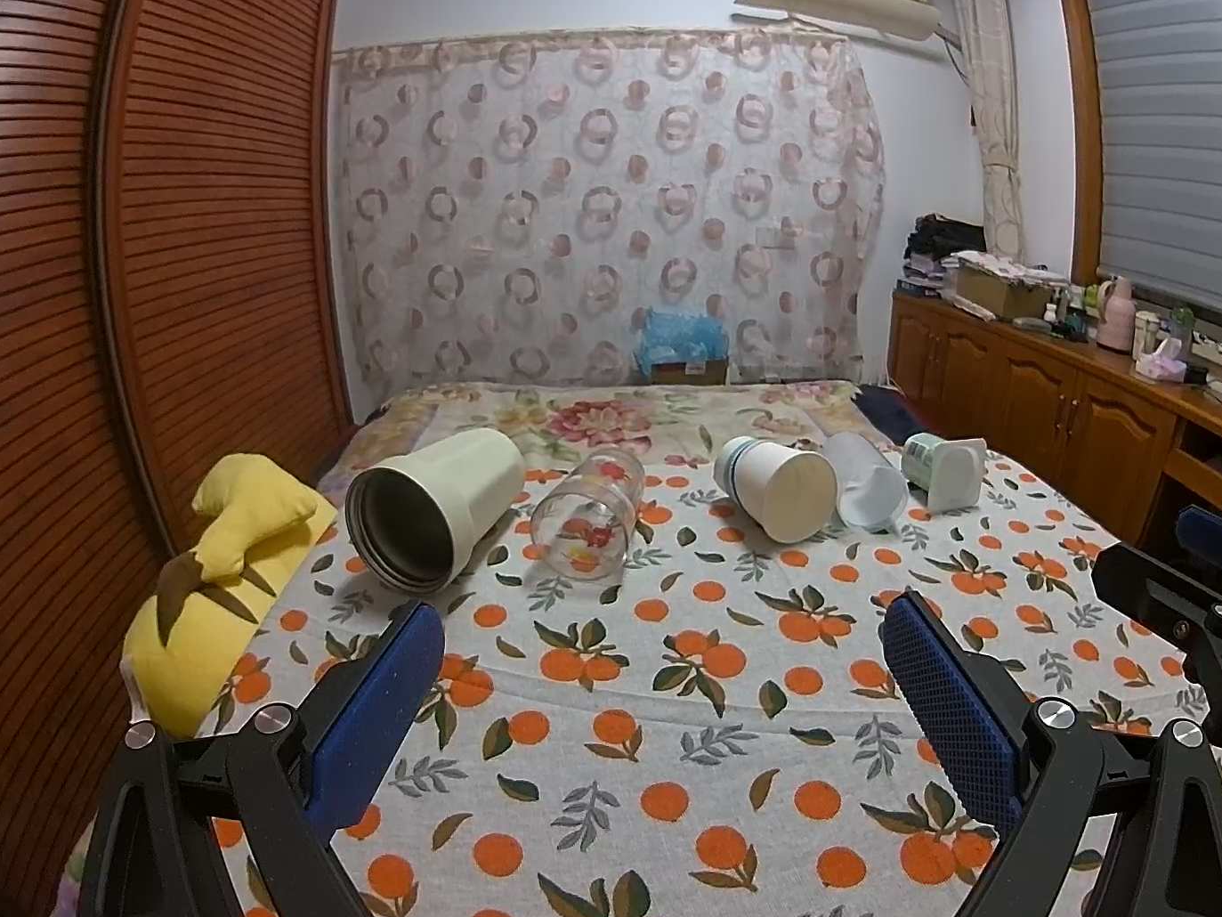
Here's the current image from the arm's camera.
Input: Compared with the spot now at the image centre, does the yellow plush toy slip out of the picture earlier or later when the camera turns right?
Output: earlier
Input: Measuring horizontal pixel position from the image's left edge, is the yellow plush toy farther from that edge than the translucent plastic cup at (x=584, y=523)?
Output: no
